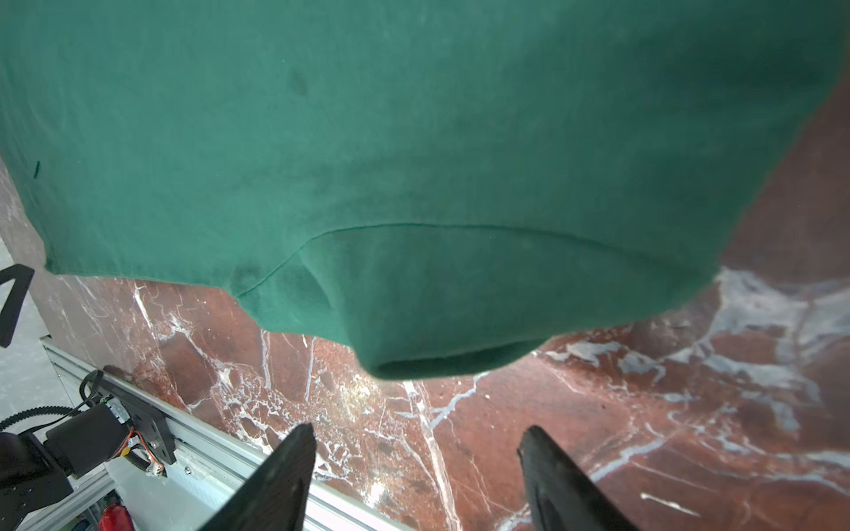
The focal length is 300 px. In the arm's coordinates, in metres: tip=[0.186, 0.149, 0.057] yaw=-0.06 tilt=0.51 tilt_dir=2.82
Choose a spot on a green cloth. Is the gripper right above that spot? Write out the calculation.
Green cloth: pixel (444, 181)
Where the gripper would land: (462, 353)
Offset right in the picture ~ -0.008 m
Offset up in the picture ~ 0.070 m
Picture right, in the arm's axes = (cos(yaw), sin(yaw)) = (cos(-0.06), sin(-0.06)) = (0.998, -0.060)
Picture up, in the arm's axes = (-sin(yaw), cos(yaw)) = (0.060, 0.998)
Move = offset right * picture right + offset up * picture up = -0.008 * (0.998, -0.060) + 0.070 * (0.060, 0.998) = (-0.004, 0.070) m
New position = tip + move = (0.186, 0.149) + (-0.004, 0.070) = (0.182, 0.219) m
Length of the move = sqrt((-0.004)**2 + 0.070**2) = 0.070 m
Lined up (within 0.02 m)? 0.070 >= 0.02, so no
